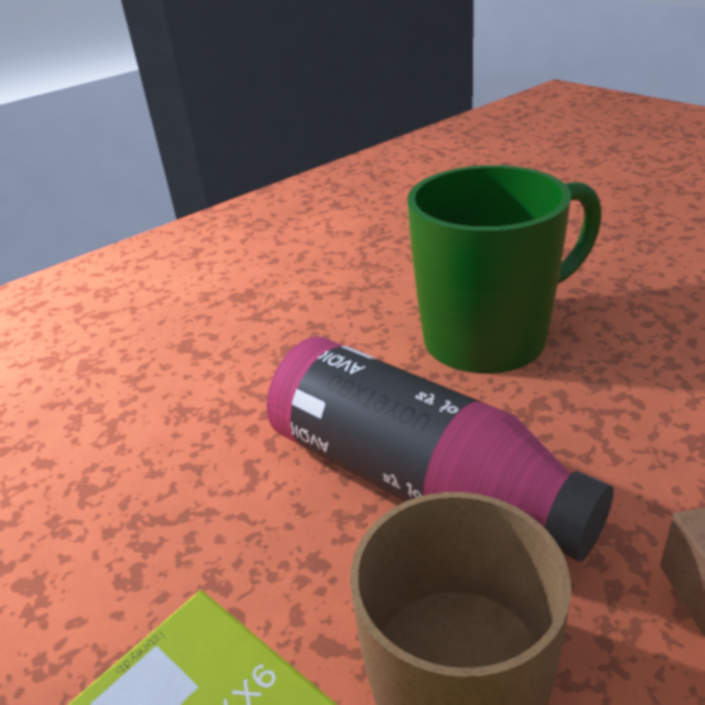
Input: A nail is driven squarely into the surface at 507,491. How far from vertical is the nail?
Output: 54 degrees
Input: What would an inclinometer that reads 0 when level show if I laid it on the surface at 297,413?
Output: 69 degrees
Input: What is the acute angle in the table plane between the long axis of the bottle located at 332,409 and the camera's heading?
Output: 47 degrees
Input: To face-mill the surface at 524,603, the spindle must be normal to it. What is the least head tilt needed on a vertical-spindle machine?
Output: 87 degrees
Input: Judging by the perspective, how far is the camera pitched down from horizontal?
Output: 35 degrees
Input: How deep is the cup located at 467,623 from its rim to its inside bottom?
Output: 4.9 centimetres
